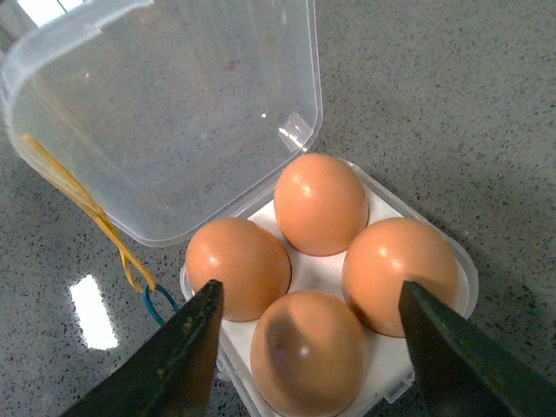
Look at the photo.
What is the depth value of the egg at (304, 356)?
A) 10.7cm
B) 44.0cm
C) 89.3cm
D) 21.7cm
Answer: A
Say which is more distant from the camera: point (378, 90) or point (20, 93).
A) point (378, 90)
B) point (20, 93)
Answer: A
need distance point (378, 90) to the egg at (304, 356)
A) 9.6cm
B) 20.7cm
C) 4.4cm
Answer: B
How far into the scene is point (411, 126), counting from the camera?
A) 56.1cm
B) 35.4cm
C) 22.4cm
Answer: C
Please report the distance between the lens and point (493, 297).
A) 63.0cm
B) 31.2cm
C) 7.6cm
D) 15.4cm
Answer: D
Is the camera closer to point (438, 161) than to point (216, 380)?
A) Yes
B) No
Answer: B
